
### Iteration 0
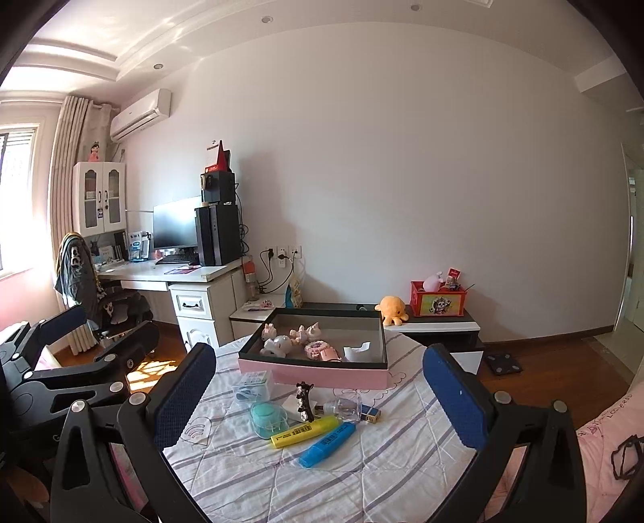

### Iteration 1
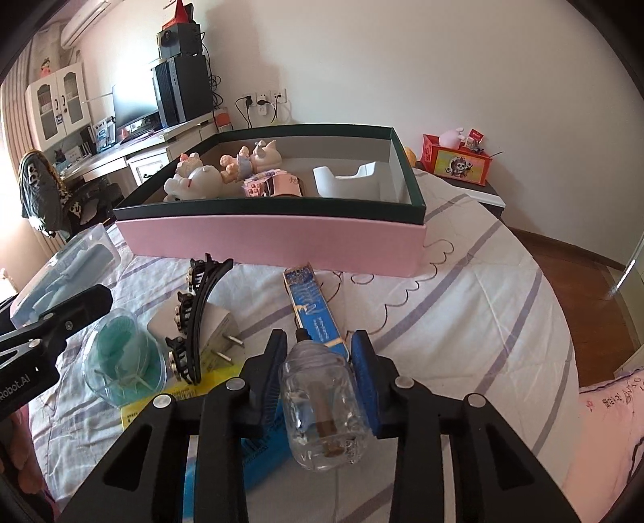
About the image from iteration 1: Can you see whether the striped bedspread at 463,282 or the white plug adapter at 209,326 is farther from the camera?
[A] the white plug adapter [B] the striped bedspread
B

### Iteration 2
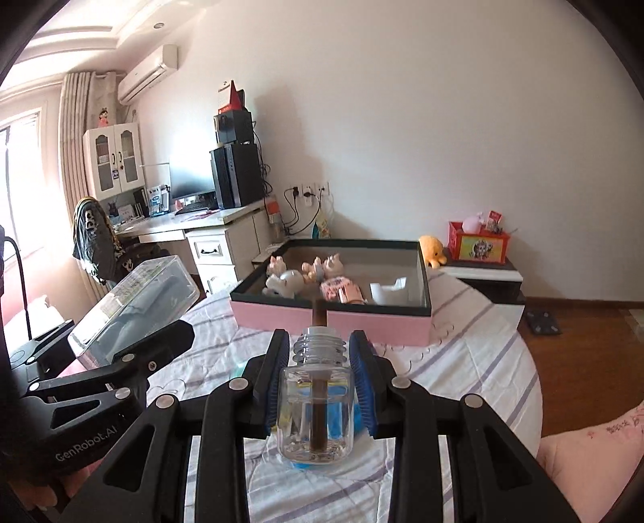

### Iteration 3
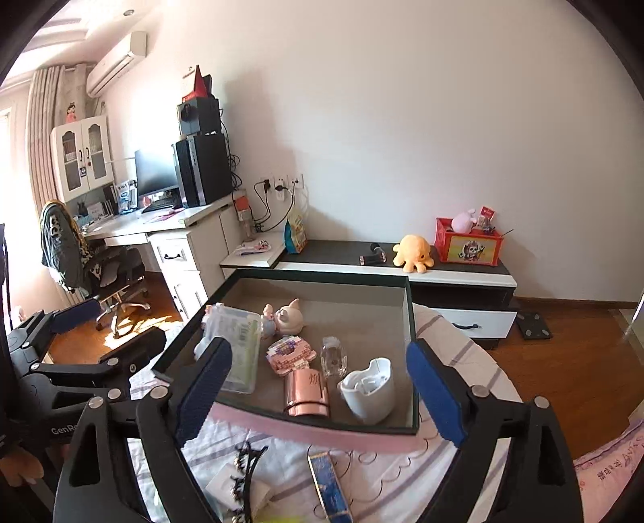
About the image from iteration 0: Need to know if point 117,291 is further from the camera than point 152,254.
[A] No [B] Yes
A
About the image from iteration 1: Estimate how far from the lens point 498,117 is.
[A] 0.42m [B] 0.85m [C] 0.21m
B
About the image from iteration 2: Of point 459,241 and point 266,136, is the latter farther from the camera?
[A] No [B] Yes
B
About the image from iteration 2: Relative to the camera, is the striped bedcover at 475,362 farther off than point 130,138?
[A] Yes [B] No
B
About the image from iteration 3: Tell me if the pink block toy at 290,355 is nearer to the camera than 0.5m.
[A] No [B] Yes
B
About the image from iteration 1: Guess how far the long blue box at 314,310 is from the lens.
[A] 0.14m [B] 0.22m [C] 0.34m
A
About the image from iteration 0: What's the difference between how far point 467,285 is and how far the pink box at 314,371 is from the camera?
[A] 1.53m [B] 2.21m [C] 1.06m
C
